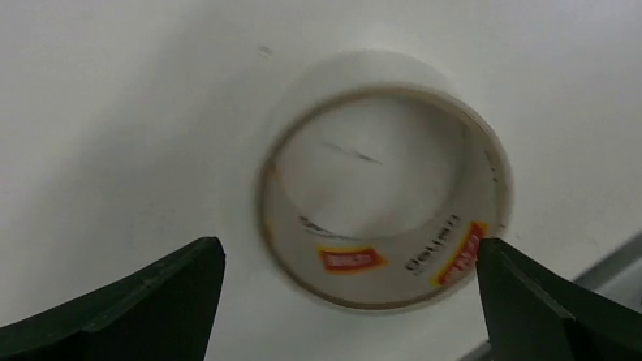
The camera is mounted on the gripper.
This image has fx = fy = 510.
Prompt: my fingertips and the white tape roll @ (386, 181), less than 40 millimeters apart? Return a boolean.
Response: False

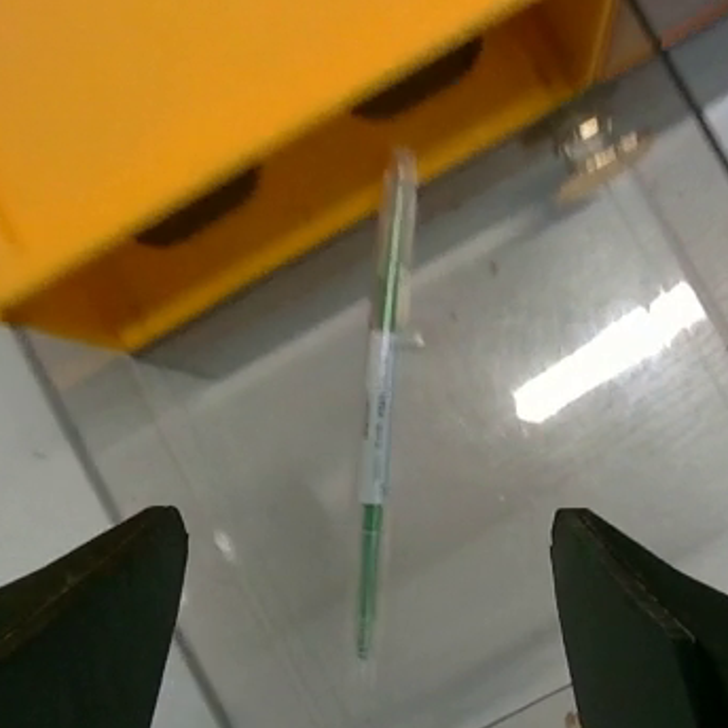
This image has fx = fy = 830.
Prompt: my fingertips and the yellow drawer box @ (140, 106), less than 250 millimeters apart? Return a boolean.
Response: True

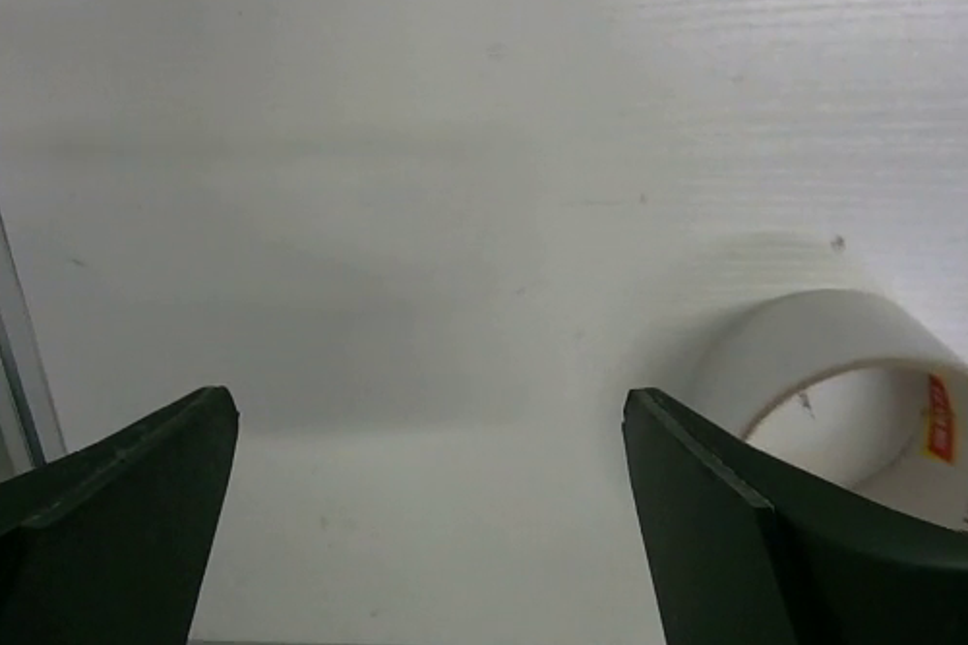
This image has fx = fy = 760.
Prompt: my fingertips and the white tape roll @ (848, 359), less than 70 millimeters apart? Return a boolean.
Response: False

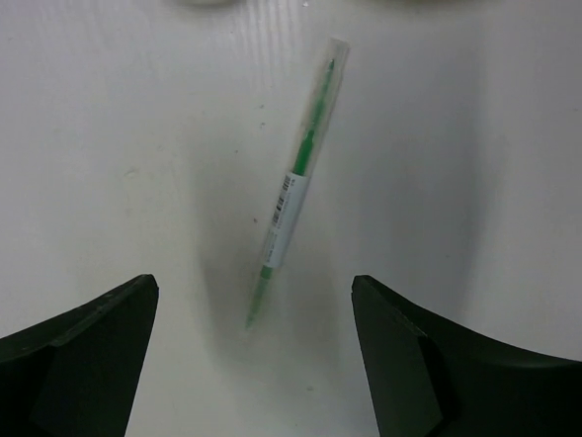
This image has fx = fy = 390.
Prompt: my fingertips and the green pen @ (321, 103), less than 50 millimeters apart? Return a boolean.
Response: False

